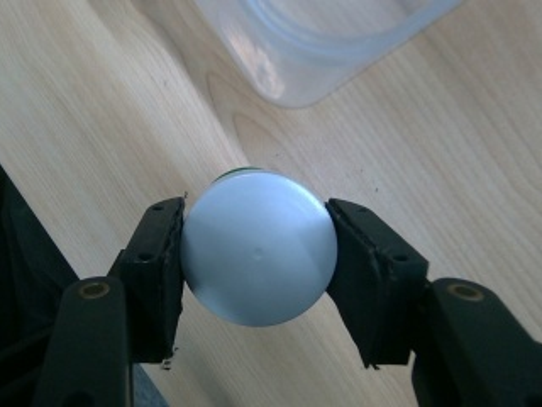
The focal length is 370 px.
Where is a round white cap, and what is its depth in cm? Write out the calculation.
Location: (258, 246)
Endpoints: (259, 170), (259, 326)
Apparent size = 326 - 170 = 156 px
Real size: about 3.7 cm
Depth = focal length * real size / apparent size = 370 * 3.7 / 156 = 8.8 cm
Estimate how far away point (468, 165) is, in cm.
21.0
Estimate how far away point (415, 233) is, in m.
0.21
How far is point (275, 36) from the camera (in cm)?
21.2
